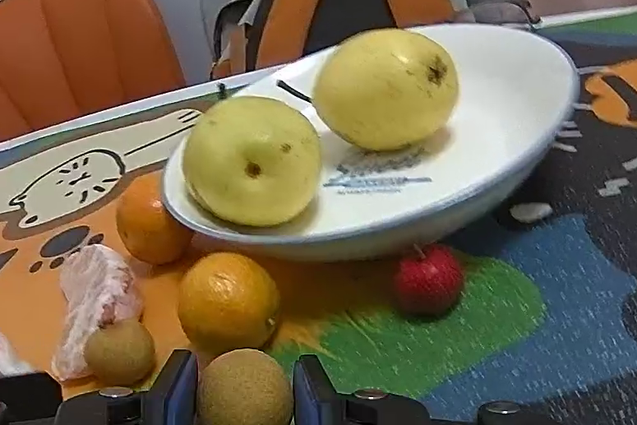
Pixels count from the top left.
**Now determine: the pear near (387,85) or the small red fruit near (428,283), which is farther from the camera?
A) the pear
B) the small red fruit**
A

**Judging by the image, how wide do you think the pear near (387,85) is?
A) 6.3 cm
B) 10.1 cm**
A

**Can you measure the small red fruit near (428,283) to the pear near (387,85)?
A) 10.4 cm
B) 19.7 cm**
A

